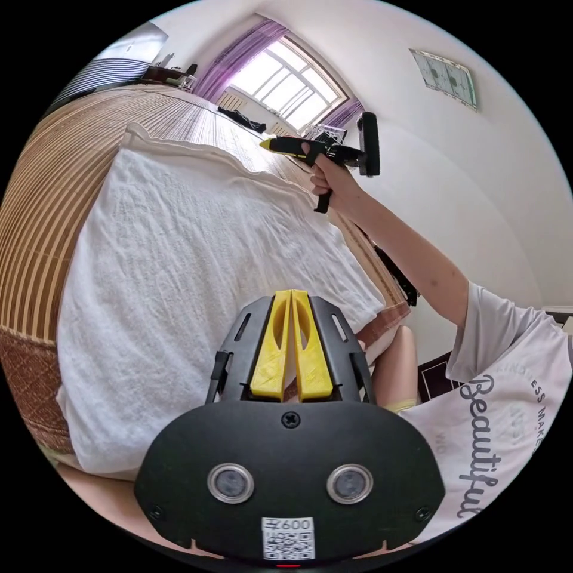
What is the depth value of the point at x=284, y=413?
Around 4.8 cm.

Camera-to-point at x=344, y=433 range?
About 4.2 cm.

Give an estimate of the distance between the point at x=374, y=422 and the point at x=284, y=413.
They're about 3.2 cm apart.

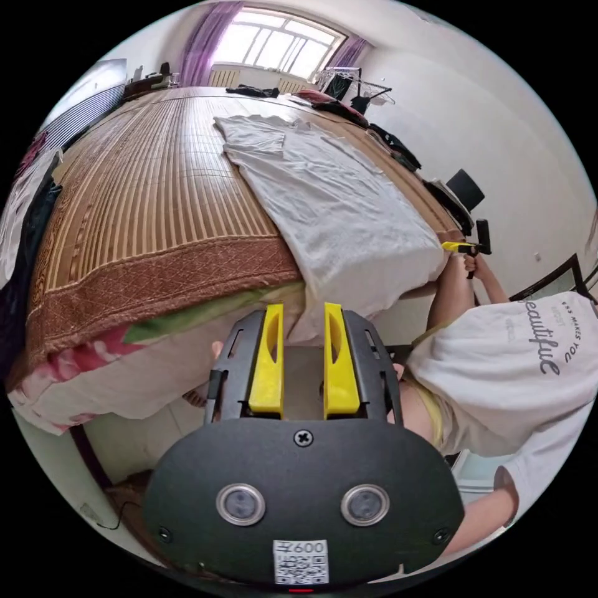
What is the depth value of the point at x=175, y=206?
Around 19.4 cm.

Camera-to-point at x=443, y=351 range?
About 43.1 cm.

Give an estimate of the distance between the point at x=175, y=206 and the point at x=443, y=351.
They're about 72.5 cm apart.

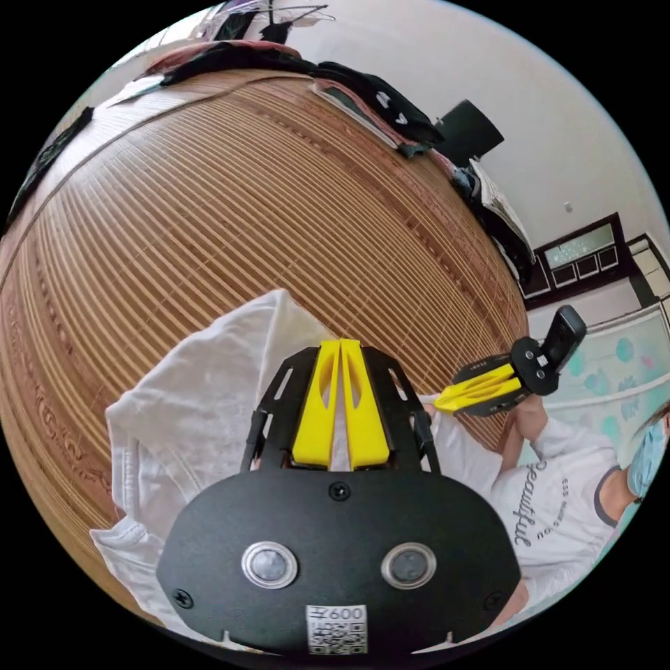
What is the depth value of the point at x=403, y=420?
Around 7.4 cm.

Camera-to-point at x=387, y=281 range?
About 27.1 cm.

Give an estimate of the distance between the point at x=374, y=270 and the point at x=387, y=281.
They're about 2.5 cm apart.

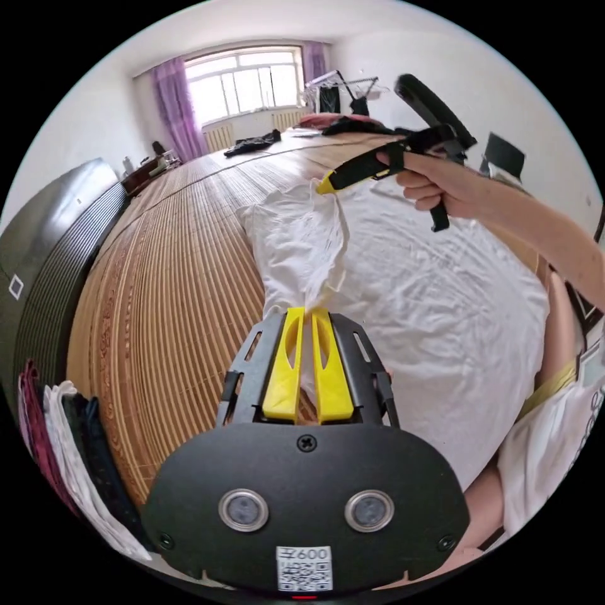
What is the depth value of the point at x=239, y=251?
Around 36.8 cm.

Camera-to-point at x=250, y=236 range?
About 38.1 cm.

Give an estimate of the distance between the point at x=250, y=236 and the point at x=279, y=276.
They're about 15.4 cm apart.

